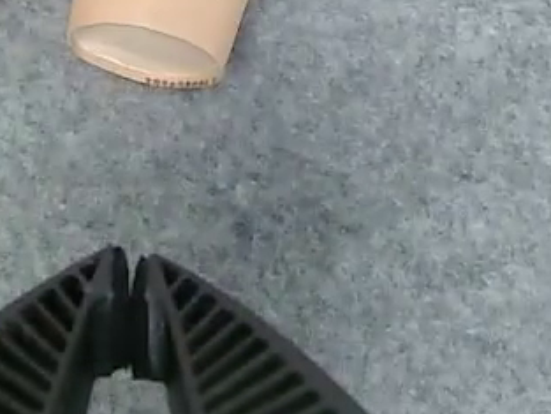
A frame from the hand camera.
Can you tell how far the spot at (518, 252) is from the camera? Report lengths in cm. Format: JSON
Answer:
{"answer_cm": 31.2}
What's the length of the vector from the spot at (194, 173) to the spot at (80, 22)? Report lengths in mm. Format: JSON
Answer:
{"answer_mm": 68}
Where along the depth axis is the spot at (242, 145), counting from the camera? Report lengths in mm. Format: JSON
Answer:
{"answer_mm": 290}
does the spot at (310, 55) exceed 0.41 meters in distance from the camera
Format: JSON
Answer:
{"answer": false}
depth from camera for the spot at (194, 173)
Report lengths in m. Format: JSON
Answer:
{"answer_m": 0.282}
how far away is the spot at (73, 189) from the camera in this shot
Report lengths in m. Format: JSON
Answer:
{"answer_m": 0.267}
